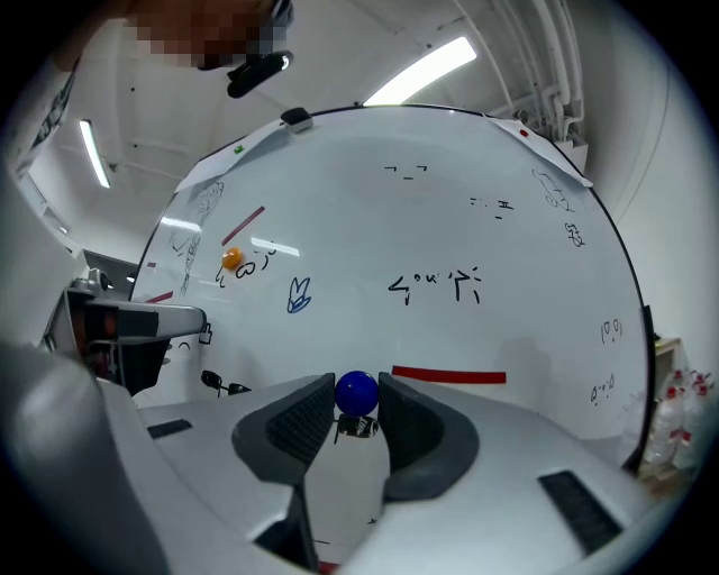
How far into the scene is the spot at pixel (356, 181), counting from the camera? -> Estimated at 20.6 cm.
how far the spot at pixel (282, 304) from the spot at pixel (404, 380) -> Best guess: 12.9 cm.
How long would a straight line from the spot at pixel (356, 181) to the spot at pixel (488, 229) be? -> Just about 17.6 cm.
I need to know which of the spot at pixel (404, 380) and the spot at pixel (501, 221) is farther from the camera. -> The spot at pixel (501, 221) is further.
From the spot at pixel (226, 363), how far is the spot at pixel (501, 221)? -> Around 35.5 cm.
